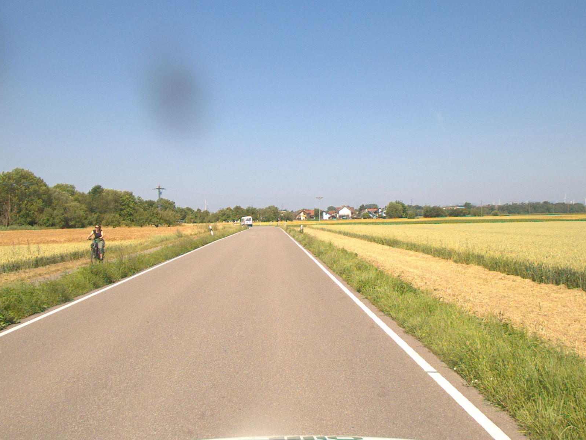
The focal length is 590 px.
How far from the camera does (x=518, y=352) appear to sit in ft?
17.5

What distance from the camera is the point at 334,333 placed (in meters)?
7.91

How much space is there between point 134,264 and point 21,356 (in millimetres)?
11179

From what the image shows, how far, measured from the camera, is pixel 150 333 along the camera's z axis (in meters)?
7.96

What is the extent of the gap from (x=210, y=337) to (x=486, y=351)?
333cm

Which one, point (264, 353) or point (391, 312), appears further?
point (391, 312)

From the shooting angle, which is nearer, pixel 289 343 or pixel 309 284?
pixel 289 343

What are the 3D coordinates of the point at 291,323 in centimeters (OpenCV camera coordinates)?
(-2, 143, 856)

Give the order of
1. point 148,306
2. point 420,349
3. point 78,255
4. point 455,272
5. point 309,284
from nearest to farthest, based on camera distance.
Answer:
point 420,349, point 148,306, point 309,284, point 455,272, point 78,255

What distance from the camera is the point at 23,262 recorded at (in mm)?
22113

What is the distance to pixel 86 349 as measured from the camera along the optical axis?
711 centimetres

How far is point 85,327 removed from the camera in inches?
341

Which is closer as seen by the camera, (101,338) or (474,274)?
(101,338)

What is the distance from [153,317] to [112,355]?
2477mm

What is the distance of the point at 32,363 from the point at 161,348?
1.41 meters

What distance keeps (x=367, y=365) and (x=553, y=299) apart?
31.7 feet

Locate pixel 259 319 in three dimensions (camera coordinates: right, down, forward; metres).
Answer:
(-0.51, 1.44, 8.92)

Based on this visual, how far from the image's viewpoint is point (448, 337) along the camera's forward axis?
697 cm

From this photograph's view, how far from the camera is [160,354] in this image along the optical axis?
21.9ft

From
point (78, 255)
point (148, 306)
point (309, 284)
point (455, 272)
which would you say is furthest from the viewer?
point (78, 255)

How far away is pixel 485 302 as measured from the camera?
12.1 meters

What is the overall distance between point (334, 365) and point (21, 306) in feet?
20.7

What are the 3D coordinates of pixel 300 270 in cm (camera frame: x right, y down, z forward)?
(23, 141, 1732)
